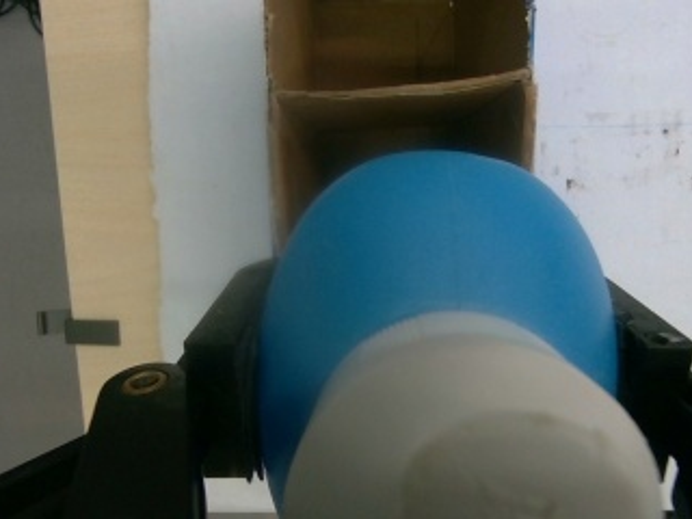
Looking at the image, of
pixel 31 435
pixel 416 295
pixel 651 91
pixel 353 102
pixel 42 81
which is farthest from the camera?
pixel 31 435

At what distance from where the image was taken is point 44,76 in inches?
40.55

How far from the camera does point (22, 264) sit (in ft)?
3.554

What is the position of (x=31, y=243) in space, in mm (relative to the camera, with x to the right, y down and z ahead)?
(-703, -36, 1075)

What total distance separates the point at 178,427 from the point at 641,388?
0.071 m

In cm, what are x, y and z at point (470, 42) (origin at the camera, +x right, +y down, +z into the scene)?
(7.5, -13.1, 27.8)

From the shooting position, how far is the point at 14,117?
1048mm

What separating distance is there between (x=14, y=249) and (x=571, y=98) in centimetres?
118.2

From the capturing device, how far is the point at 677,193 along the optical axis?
1.079ft

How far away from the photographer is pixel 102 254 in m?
0.380

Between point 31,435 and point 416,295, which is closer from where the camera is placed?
point 416,295

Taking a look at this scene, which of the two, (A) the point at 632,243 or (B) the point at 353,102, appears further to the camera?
(A) the point at 632,243

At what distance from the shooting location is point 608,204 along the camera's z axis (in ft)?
1.092

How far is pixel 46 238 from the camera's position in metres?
1.072

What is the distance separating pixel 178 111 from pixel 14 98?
944 millimetres

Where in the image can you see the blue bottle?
(437, 260)

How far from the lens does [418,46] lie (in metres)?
0.323

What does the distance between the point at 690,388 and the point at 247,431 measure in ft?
0.235

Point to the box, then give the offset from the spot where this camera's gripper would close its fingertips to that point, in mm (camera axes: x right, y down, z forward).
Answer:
[398, 65], offset (23, -143, 212)
